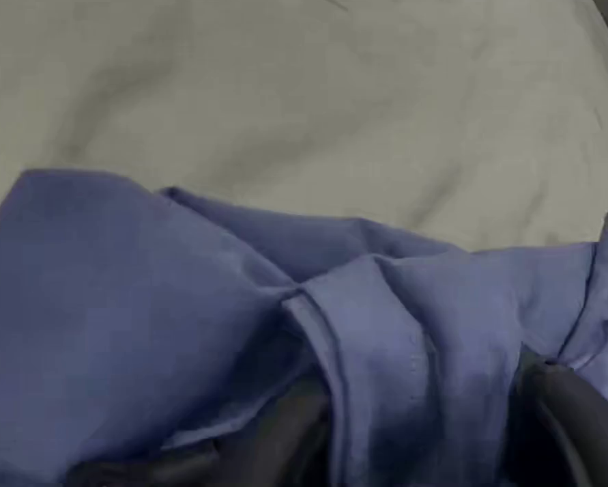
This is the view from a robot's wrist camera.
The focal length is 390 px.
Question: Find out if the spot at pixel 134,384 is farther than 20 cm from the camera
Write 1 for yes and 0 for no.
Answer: 0

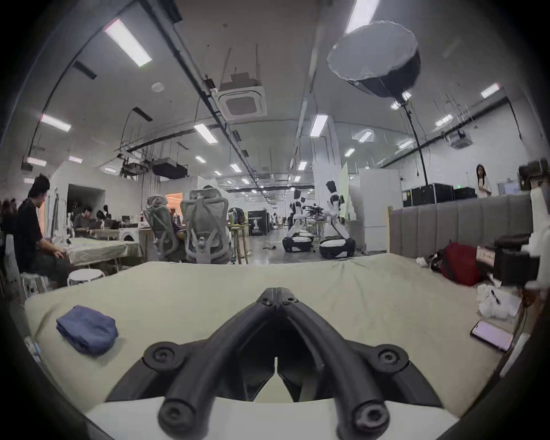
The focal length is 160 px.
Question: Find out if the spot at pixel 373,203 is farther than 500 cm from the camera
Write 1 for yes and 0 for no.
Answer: 0

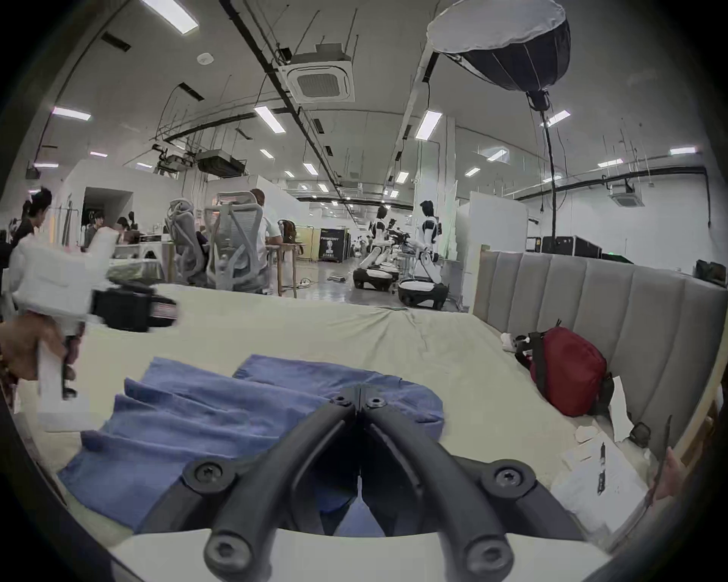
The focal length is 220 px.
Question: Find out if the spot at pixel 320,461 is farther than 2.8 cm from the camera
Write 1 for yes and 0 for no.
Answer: 1

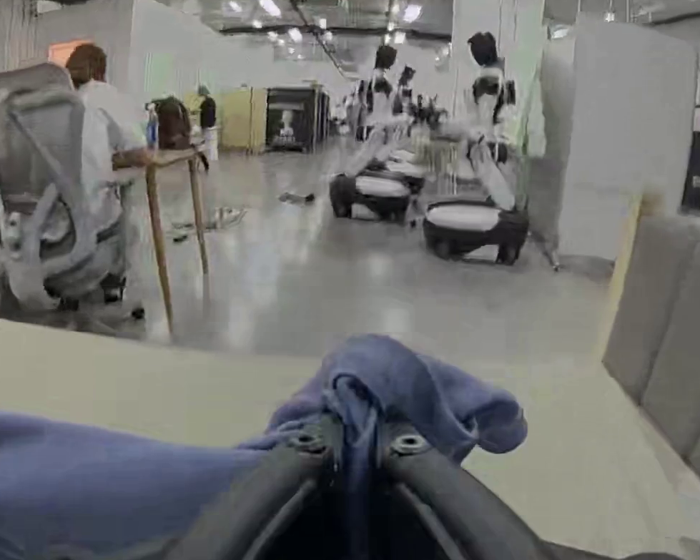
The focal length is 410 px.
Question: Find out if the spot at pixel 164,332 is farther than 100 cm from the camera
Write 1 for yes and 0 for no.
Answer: 1

